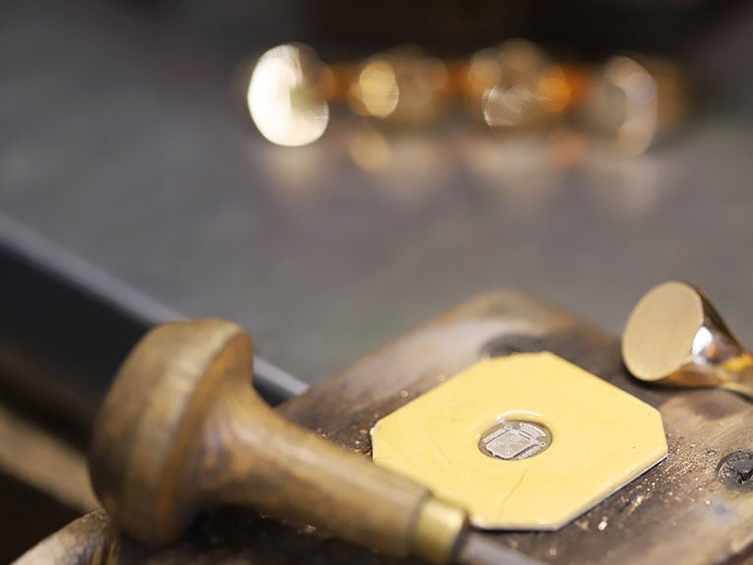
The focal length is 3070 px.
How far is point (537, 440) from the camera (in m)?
0.462
